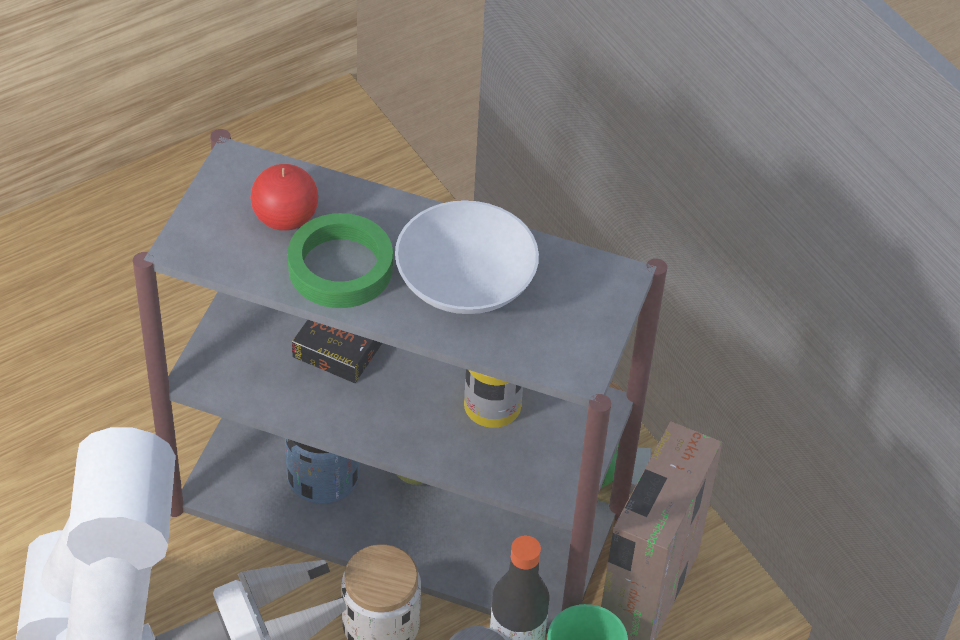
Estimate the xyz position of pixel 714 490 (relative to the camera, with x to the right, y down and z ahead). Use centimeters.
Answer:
(33.2, 24.1, 302.0)

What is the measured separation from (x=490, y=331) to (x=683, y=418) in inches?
38.46

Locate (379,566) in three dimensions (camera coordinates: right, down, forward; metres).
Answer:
(-0.109, 0.267, 2.306)

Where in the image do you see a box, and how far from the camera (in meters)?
[660, 531], 2.210 meters

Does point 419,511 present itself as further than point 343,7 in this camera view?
No

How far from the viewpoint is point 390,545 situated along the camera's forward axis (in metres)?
2.326

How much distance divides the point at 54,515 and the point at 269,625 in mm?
386

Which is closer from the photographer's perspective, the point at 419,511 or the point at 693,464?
the point at 693,464

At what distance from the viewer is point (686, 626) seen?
7.857 ft

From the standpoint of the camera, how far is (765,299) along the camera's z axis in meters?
2.672

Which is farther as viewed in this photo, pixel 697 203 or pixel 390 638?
pixel 697 203

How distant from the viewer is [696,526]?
7.697 ft

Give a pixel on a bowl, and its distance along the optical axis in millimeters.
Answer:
(466, 256), 2138 millimeters

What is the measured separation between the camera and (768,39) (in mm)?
2423

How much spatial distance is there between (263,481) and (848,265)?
0.724 meters

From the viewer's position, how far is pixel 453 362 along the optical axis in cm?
206.9

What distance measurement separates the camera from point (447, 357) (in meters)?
2.066

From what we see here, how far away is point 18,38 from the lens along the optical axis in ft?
8.351

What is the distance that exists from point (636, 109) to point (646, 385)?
585 mm
